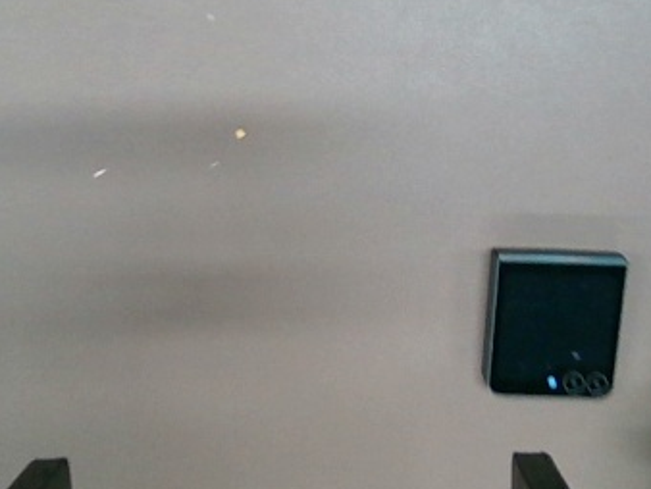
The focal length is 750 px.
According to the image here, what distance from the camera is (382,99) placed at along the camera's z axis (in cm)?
39.6

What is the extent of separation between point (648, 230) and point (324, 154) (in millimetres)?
184

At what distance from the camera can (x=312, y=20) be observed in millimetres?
386

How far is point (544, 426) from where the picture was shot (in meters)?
0.439

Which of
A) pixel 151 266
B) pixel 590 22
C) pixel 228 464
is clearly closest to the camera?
pixel 590 22

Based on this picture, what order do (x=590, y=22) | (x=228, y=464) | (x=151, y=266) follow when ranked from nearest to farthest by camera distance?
(x=590, y=22)
(x=151, y=266)
(x=228, y=464)

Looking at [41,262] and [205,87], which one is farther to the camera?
[41,262]

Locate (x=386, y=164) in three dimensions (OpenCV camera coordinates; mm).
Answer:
(33, -44, 404)

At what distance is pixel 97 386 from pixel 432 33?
27.5 centimetres

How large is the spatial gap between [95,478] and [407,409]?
0.625 ft

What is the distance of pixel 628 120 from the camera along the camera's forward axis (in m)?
0.394

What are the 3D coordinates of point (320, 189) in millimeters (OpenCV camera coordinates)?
(-2, -31, 408)

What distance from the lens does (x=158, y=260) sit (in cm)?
42.1

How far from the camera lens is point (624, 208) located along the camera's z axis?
0.406 m

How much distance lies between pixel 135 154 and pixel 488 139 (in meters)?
0.192

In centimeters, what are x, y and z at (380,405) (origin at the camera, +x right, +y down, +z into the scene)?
(3.2, 9.3, 43.8)

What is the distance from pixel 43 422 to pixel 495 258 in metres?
0.279

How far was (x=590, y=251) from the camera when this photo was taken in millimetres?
411

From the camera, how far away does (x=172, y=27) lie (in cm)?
39.0

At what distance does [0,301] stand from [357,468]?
0.746 ft

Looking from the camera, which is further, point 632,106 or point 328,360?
point 328,360

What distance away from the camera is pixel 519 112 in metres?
0.395

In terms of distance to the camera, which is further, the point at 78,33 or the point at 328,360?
the point at 328,360
